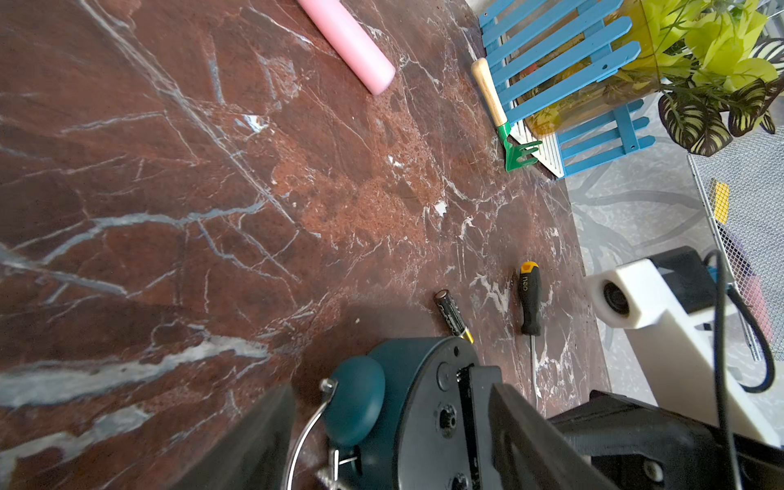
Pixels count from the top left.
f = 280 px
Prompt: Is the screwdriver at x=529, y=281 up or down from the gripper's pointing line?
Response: down

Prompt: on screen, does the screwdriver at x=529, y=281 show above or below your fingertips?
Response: above

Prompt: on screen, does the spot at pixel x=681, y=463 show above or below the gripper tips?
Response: below

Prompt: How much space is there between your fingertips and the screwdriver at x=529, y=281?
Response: 0.303 m

